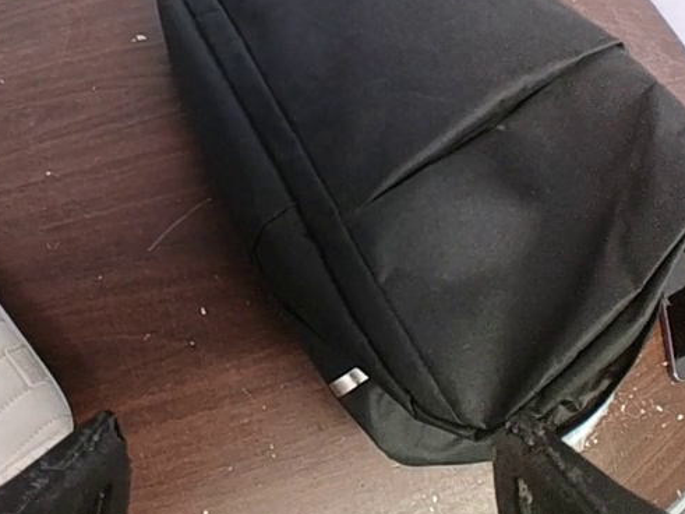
<question>how far till the fingertips are even with the bag at (468, 193)</question>
<answer>113mm.</answer>
<question>Ignoring left-right and up-down, how far ahead of the fingers along the approach axis is the phone?</question>
<answer>191mm.</answer>
<question>For alignment with the bag at (468, 193), how should the TCP move across and up or down in its own frame?</question>
<answer>Right 65mm / up 11mm.</answer>
<question>Figure out whether the phone lies left or right of the hand.</question>
<answer>Right.</answer>
